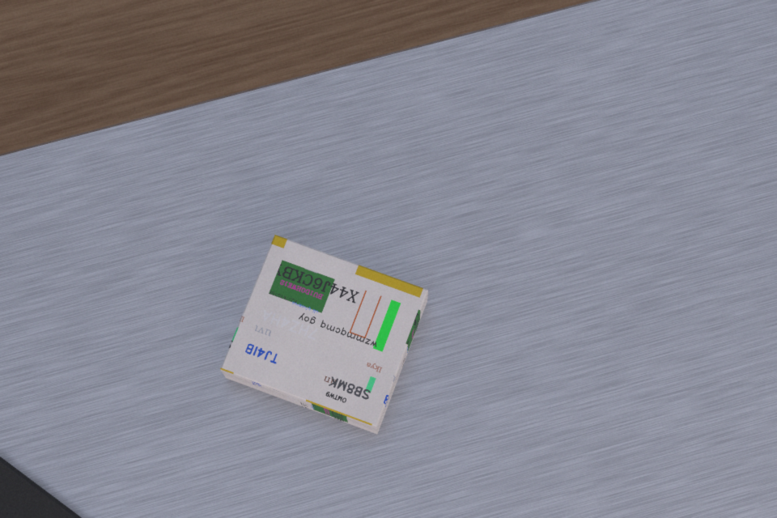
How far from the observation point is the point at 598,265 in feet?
2.572

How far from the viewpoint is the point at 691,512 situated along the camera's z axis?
0.751 meters

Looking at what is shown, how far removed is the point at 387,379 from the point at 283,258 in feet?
0.271

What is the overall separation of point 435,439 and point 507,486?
44mm

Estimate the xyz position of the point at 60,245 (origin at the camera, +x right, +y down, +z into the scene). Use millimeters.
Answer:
(-176, -7, 788)

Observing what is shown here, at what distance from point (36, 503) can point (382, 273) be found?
0.212m

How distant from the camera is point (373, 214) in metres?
0.791

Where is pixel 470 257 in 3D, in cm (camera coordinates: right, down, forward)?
(4.4, -0.1, 78.5)

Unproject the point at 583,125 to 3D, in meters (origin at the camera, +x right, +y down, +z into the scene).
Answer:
(0.107, -0.073, 0.803)

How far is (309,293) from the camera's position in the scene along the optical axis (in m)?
0.752

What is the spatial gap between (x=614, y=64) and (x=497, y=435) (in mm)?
217

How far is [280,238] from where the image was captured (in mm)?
759

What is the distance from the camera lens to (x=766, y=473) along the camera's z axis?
0.756 metres

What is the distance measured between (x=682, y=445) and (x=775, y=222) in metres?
0.133

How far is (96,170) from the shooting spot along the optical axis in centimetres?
79.8

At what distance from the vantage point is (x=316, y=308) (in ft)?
2.461

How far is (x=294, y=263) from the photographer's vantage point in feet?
2.480

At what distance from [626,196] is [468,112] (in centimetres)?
9.8
